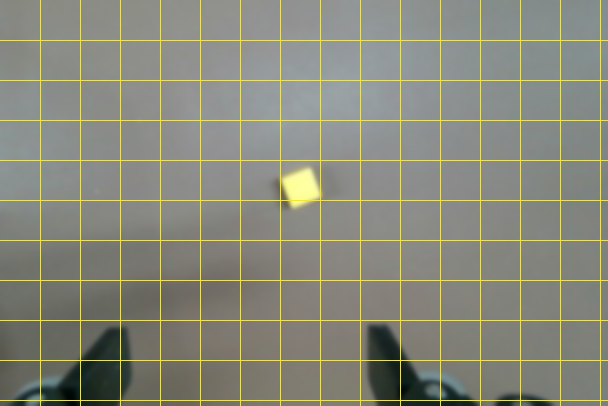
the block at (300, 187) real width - 6.0 centimetres
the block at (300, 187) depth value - 66.4 centimetres
